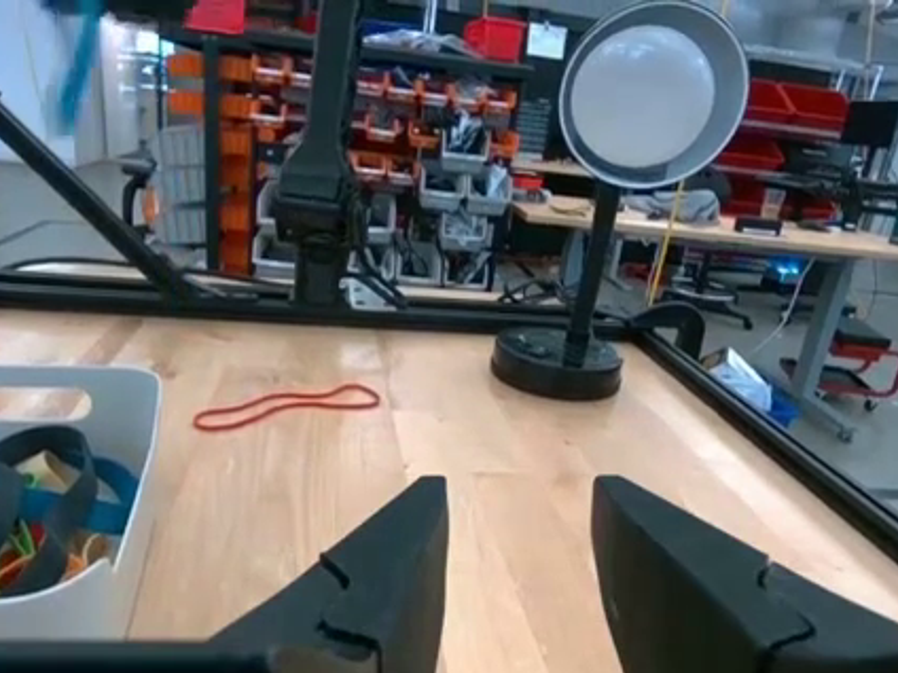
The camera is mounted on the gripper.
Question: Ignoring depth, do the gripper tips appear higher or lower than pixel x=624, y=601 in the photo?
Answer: Higher.

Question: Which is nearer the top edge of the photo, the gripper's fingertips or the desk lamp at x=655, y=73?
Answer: The desk lamp at x=655, y=73.

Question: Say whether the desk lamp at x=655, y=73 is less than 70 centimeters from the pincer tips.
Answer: Yes.

